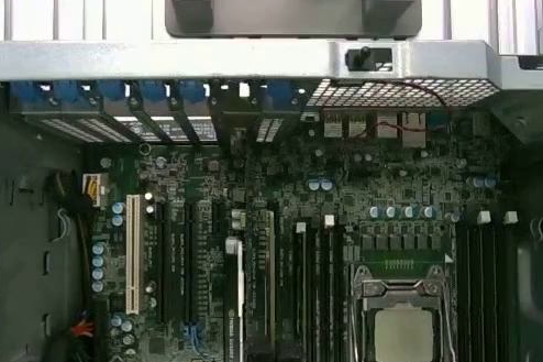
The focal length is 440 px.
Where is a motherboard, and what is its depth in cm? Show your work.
Location: (307, 245)
Edge pixels: (92, 262), (458, 259)
Apparent size = √((458 - 92)² + (262 - 259)²) = 366 px
Real size ≈ 27.3 cm
Distance = focal length × real size / apparent size = 440 × 27.3 / 366 = 32.8 cm
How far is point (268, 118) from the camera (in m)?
0.233
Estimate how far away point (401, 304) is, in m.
0.321
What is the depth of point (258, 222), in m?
0.328
